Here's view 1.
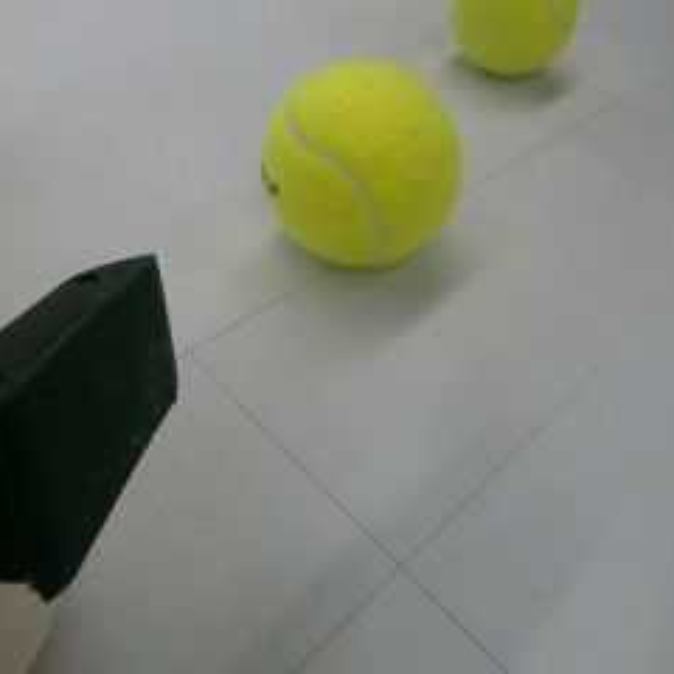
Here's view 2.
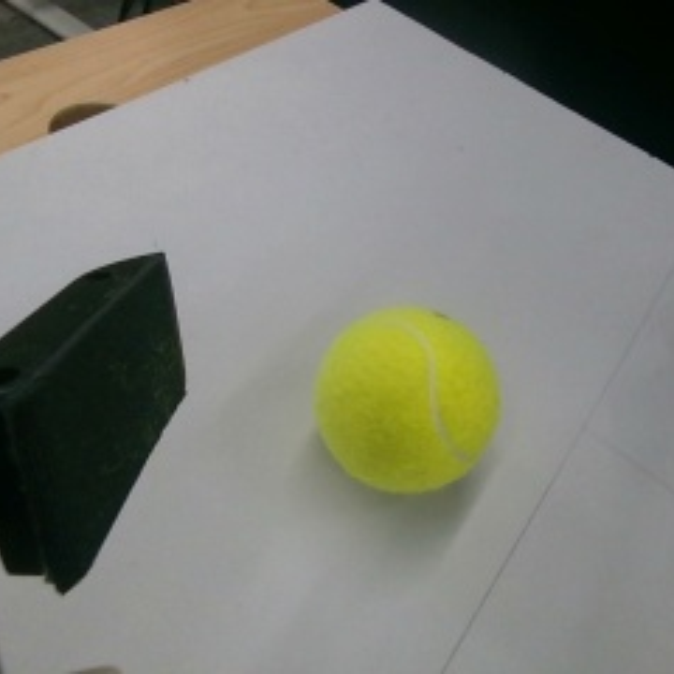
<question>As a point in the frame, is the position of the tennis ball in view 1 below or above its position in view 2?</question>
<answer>Above.</answer>
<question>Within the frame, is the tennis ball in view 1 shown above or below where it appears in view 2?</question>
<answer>Above.</answer>
